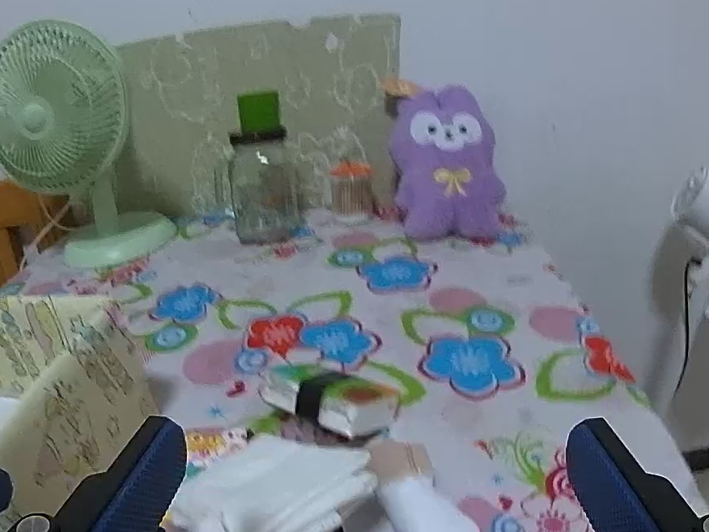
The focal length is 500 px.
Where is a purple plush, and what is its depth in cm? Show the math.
Location: (440, 144)
Endpoints: (400, 170), (491, 160)
Apparent size = √((491 − 400)² + (170 − 160)²) = 92 px
Actual size ≈ 11.7 cm
Distance from the camera = focal length × actual size / apparent size = 500 × 11.7 / 92 = 63.6 cm
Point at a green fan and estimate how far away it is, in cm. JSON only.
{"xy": [53, 93], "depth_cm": 44.4}
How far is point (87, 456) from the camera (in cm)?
22.8
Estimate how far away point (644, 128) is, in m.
0.685
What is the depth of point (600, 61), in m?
0.643
